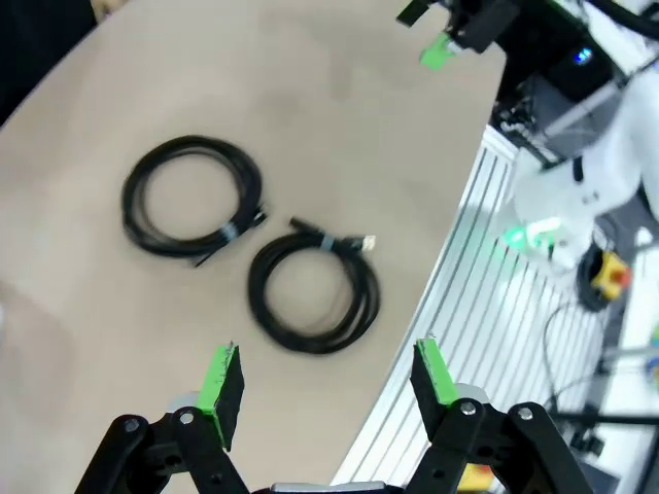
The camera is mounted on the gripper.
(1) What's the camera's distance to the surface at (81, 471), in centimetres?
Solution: 28.8
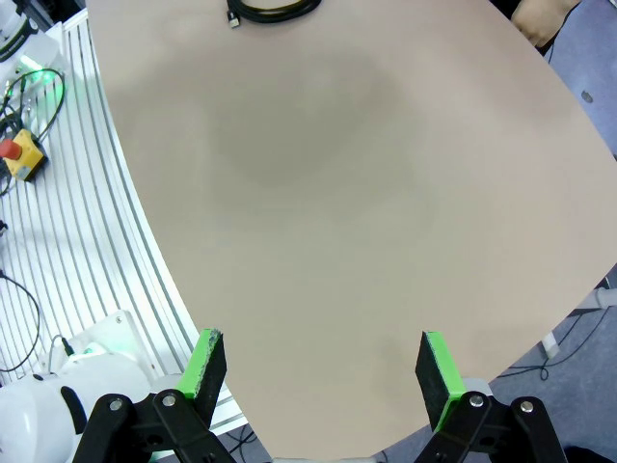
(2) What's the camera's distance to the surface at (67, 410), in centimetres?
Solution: 28.9
